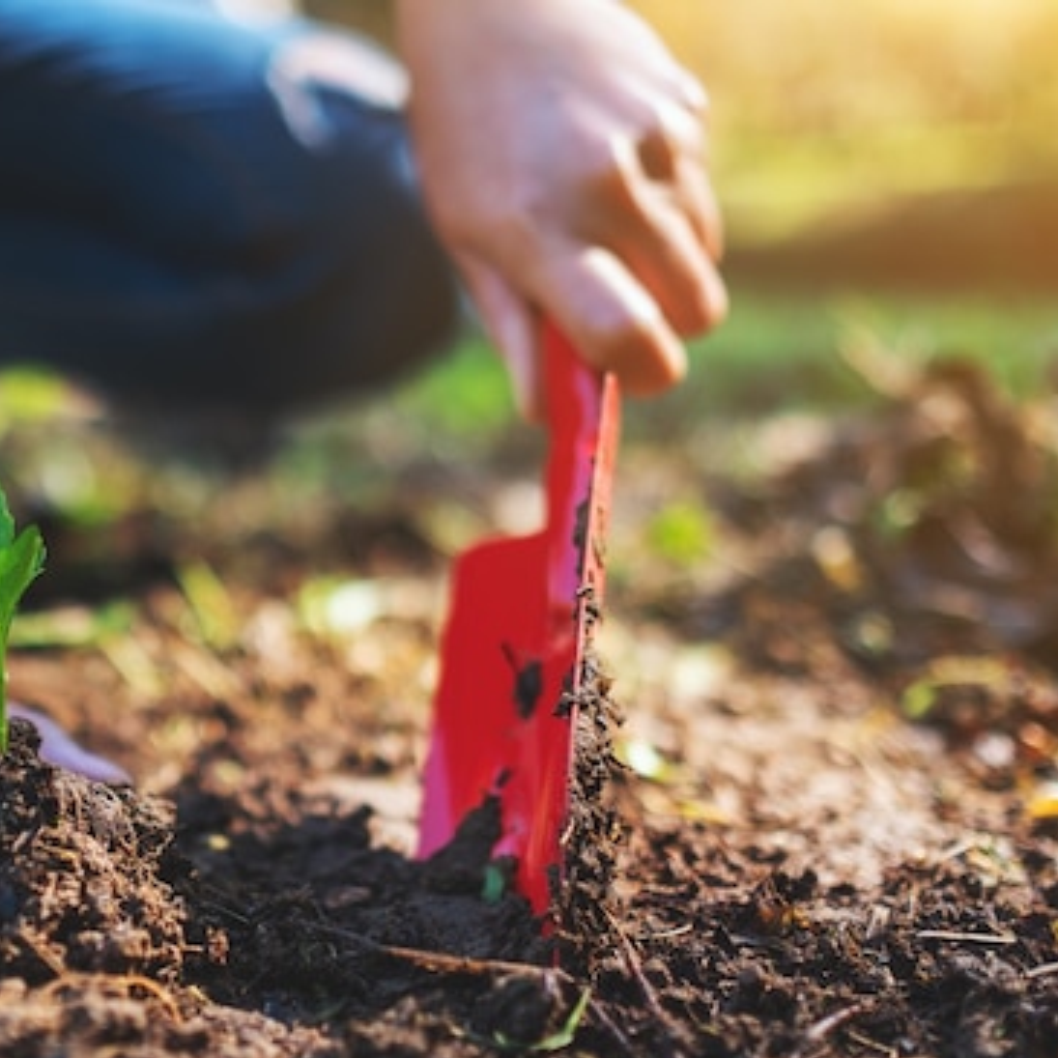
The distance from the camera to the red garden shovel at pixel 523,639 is 735 mm.
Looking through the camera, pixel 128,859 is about 626 mm away.
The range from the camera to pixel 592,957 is 614 mm.
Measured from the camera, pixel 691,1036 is 595 mm away.
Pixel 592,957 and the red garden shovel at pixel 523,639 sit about 145 mm from each other.
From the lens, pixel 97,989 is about 589 mm away.
